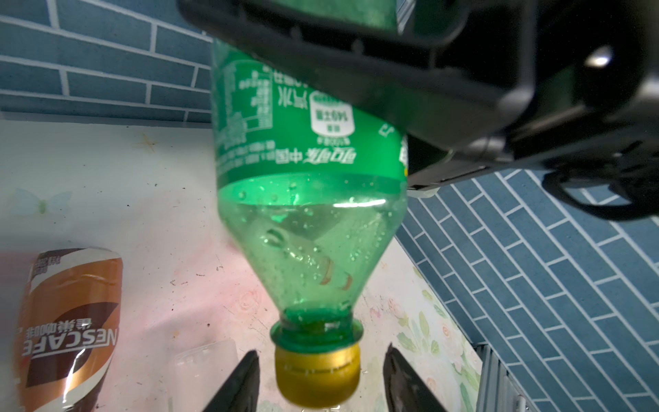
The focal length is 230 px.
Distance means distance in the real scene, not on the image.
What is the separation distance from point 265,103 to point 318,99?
1.4 cm

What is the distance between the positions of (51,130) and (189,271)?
0.234m

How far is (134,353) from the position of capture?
0.750 ft

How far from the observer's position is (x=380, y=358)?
1.294 ft

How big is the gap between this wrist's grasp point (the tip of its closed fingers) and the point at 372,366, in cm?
33.7

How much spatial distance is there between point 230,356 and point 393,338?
29.8cm

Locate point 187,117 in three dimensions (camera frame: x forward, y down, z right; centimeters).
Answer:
(43.9, -19.0, -25.3)

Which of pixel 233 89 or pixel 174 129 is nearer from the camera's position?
pixel 233 89

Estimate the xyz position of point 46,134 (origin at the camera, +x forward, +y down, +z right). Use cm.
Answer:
(28.3, -10.6, -33.5)

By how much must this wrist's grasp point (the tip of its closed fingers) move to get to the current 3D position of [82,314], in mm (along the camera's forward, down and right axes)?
(87, 14, -187)

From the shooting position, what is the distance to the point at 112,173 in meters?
0.303

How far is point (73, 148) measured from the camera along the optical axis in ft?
0.959

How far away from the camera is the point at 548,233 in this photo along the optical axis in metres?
0.487

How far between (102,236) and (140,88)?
0.736 feet

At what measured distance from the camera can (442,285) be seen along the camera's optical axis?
66.1cm

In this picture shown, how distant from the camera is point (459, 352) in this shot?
53.6 centimetres

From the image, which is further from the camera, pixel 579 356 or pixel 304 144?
pixel 579 356

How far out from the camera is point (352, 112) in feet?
0.205

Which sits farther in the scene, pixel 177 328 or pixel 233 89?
pixel 177 328

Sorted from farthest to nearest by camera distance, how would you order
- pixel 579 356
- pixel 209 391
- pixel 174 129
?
pixel 579 356
pixel 174 129
pixel 209 391

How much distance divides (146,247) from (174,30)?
27.6 cm

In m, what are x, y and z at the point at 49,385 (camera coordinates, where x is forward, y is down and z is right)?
(0.160, 0.104, -0.189)

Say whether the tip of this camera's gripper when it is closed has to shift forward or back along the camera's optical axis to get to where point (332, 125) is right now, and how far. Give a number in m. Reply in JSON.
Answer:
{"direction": "back", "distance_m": 0.033}

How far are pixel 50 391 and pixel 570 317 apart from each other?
2.653ft

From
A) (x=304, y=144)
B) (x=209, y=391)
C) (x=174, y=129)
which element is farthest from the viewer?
(x=174, y=129)

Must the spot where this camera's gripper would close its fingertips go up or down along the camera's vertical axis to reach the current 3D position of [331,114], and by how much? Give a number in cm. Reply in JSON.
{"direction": "up", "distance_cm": 7.8}

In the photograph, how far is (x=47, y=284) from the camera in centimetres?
17.7
